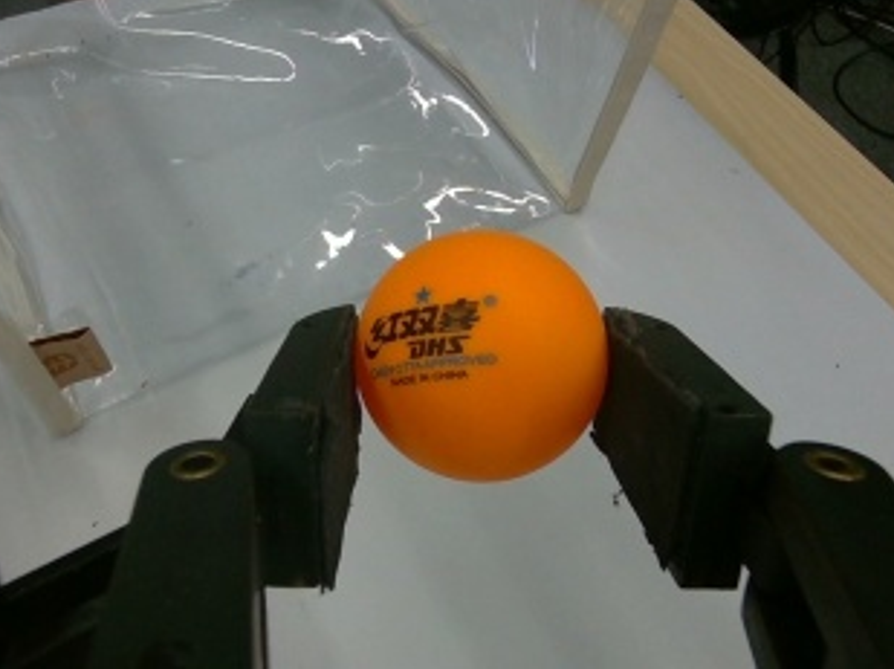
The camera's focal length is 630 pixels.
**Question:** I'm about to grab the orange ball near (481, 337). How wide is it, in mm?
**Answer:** Around 31 millimeters.

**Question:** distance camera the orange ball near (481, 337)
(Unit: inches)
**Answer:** Around 2.7 inches.

